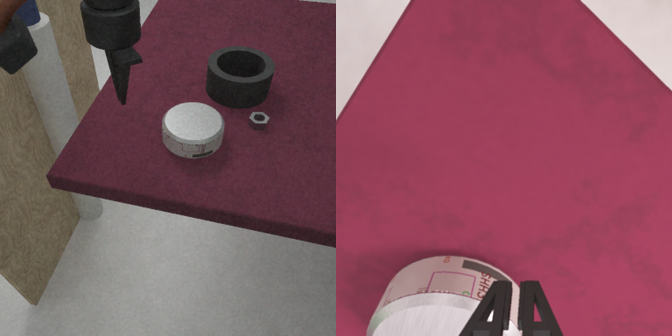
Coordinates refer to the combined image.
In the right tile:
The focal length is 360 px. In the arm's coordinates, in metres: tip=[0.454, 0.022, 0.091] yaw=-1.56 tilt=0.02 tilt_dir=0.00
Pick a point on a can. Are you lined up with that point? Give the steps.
Can: pixel (438, 297)
Where the gripper would land: (525, 188)
Gap right in the image ≈ -0.042 m
Gap up in the image ≈ -0.043 m
Image right, in the arm's axes = (cos(yaw), sin(yaw)) = (cos(-1.56), sin(-1.56)) = (0.011, -1.000)
Image up, in the arm's axes = (-sin(yaw), cos(yaw)) = (1.000, 0.011)
Move = gap right · image right + gap up · image up = -0.042 · (0.011, -1.000) + (-0.043) · (1.000, 0.011) = (-0.043, 0.042) m
New position = tip + move = (0.454, 0.022) + (-0.043, 0.042) = (0.411, 0.064) m
Distance to move = √((-0.043)² + 0.042²) = 0.060 m
Lined up (within 0.02 m)? 0.060 ≥ 0.02, so no
